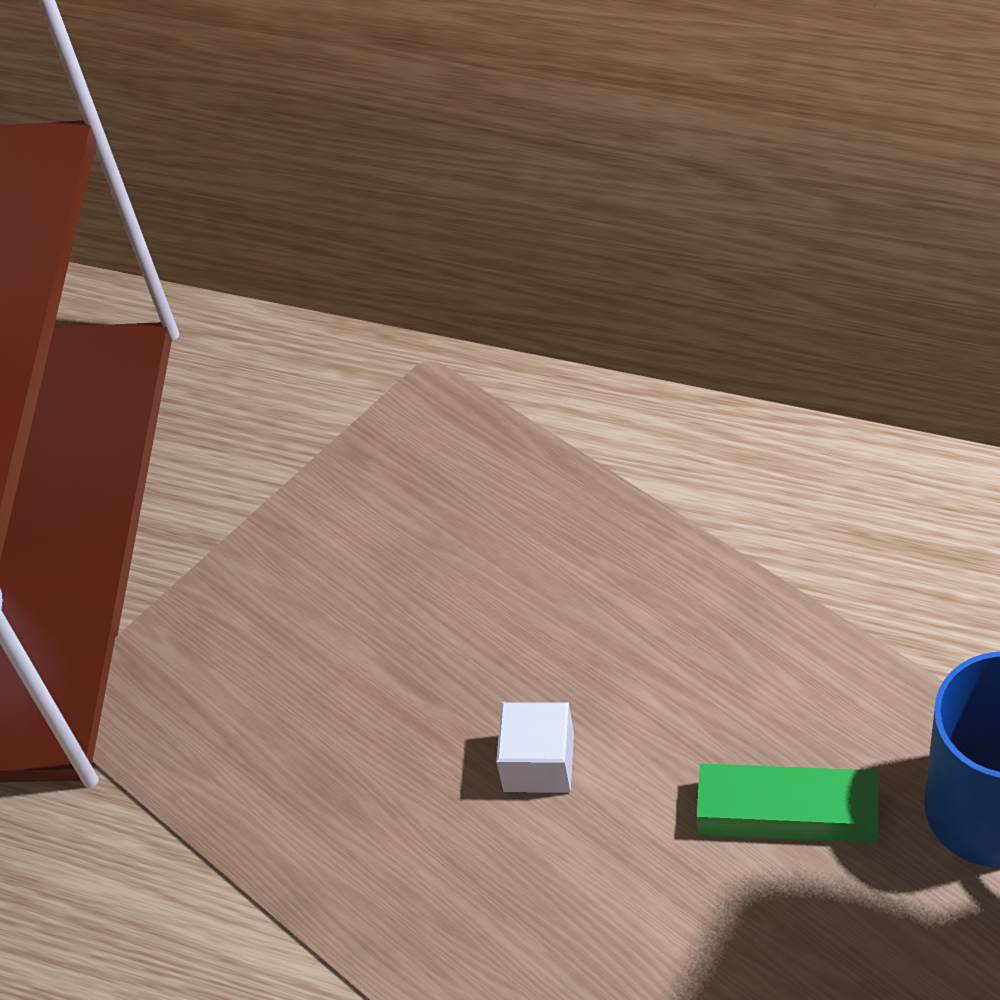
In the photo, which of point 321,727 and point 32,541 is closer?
point 321,727

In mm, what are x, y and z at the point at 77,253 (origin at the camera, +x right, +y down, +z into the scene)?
(-361, -211, 1713)

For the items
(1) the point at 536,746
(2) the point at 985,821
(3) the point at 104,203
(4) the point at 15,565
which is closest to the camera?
(2) the point at 985,821

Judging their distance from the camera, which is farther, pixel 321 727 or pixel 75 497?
pixel 75 497

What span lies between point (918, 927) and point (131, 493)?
0.553 metres

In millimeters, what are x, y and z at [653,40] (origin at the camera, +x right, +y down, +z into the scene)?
(99, -296, 1291)

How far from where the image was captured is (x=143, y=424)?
4.273ft

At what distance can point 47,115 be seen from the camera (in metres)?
1.574

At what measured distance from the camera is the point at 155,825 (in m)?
1.142

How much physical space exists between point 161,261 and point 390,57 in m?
0.373

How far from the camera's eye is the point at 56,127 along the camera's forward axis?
1.206m

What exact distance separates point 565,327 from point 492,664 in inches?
17.85

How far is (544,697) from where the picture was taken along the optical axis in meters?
1.158

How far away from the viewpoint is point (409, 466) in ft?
4.167

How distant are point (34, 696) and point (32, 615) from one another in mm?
151

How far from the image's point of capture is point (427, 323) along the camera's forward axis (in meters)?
1.620

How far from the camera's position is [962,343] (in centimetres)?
142.0
